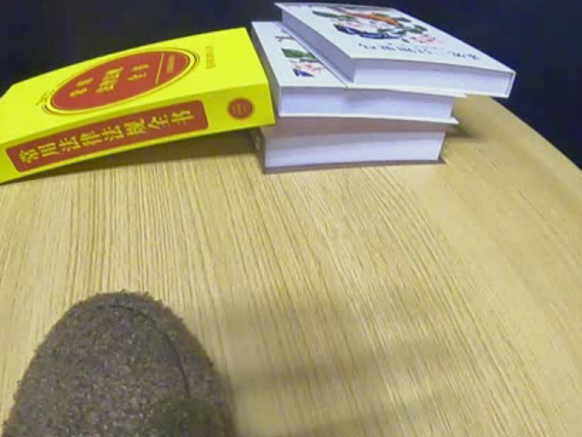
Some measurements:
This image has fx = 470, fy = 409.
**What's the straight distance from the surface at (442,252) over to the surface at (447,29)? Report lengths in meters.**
About 0.49 m.

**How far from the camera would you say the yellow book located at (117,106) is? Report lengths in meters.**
About 0.33 m.

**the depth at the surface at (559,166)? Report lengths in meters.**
About 0.41 m.

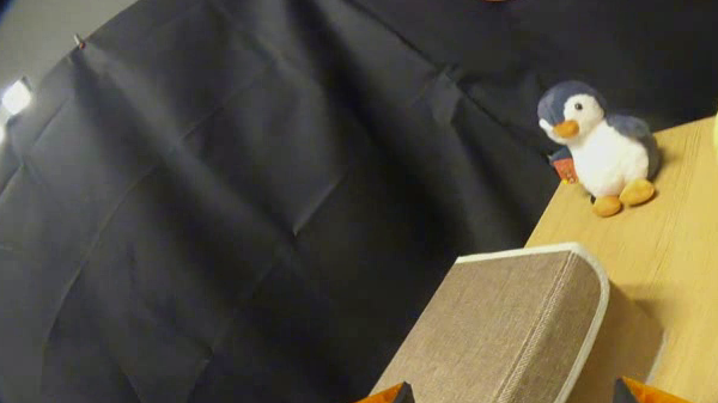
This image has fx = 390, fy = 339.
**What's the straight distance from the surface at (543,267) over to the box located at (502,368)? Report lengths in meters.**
About 0.10 m.

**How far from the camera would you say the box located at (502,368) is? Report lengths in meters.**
About 0.24 m.

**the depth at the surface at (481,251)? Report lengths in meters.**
About 1.05 m.

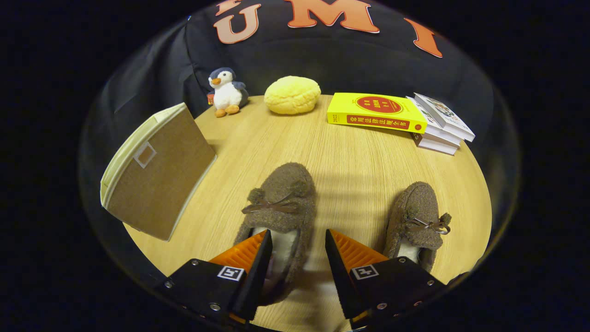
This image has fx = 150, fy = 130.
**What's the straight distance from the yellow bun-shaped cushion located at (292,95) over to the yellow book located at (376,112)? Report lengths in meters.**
About 0.23 m.

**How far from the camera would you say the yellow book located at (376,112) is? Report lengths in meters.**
About 0.32 m.

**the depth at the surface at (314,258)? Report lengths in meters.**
About 0.18 m.

